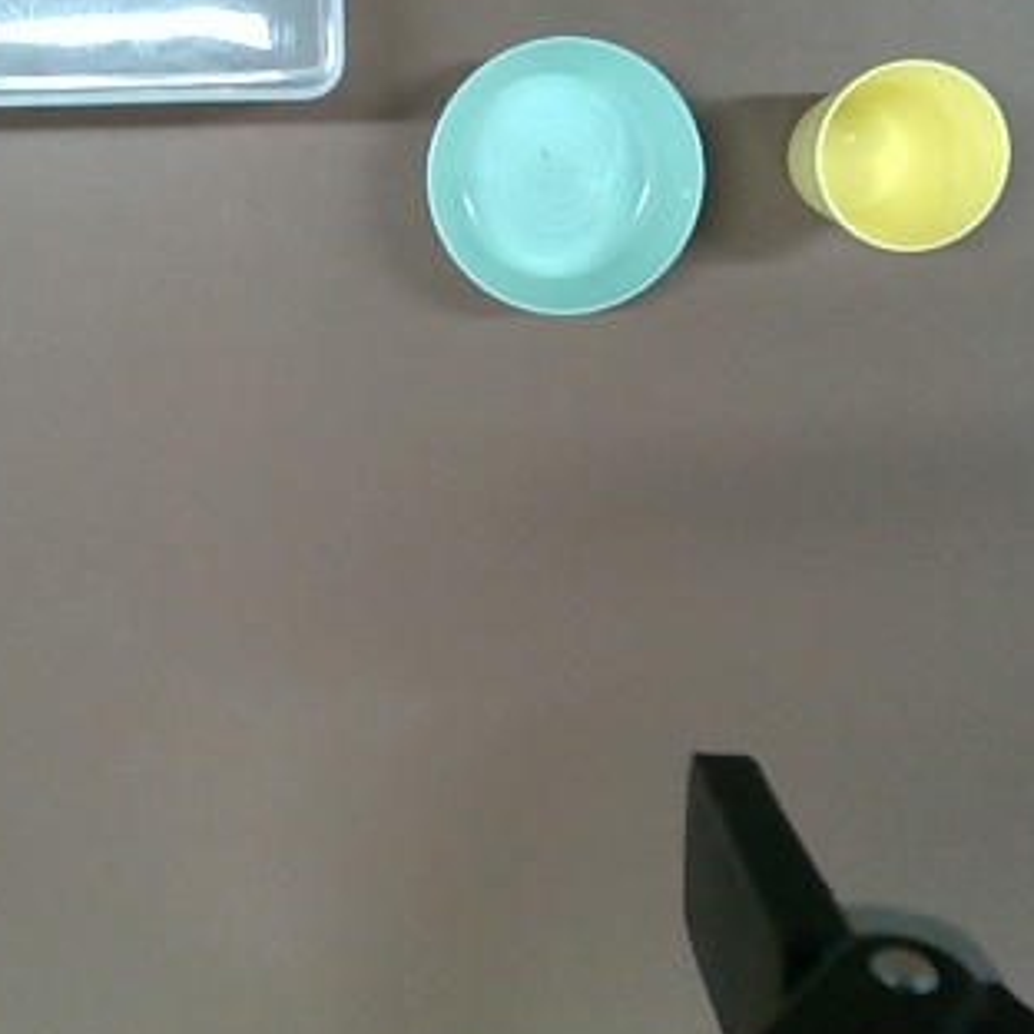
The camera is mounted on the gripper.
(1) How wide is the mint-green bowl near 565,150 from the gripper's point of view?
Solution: 12.2 cm
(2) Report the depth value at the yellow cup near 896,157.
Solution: 57.1 cm
